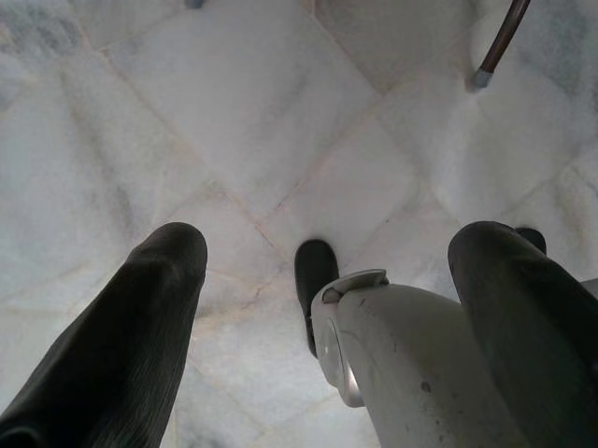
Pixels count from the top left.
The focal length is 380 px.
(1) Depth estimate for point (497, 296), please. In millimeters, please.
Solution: 79 mm.
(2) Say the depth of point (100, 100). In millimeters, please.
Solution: 578 mm.
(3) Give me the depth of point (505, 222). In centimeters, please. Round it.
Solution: 60 cm.
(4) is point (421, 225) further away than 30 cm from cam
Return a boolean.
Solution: True
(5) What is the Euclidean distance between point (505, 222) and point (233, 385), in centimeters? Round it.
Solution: 51 cm.
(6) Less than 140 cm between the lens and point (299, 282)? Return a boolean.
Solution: True
